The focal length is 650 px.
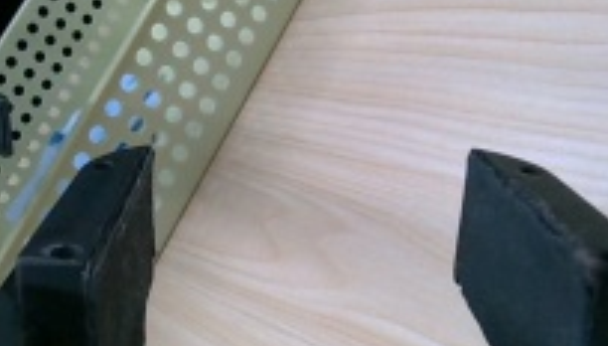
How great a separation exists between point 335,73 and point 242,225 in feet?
0.29

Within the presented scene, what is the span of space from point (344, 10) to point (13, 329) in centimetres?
30.9

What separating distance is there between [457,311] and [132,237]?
0.17m

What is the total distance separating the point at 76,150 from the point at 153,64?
0.191 ft

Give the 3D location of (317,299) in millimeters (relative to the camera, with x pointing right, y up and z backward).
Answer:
(5, -51, -268)

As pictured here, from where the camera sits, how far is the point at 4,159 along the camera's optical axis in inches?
18.39

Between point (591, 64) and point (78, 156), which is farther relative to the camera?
point (78, 156)

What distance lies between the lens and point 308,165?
1.014 ft

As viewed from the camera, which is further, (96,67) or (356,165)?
(96,67)

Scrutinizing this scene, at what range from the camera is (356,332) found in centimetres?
24.9

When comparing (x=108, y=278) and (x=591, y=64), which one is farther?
(x=591, y=64)

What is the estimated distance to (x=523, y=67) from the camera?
10.17 inches

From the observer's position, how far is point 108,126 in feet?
1.01

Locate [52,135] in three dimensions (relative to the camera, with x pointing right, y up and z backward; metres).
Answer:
(-0.196, 0.029, -0.487)

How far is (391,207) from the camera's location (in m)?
0.27

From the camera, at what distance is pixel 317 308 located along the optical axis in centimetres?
26.6

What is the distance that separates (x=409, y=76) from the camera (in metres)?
0.29
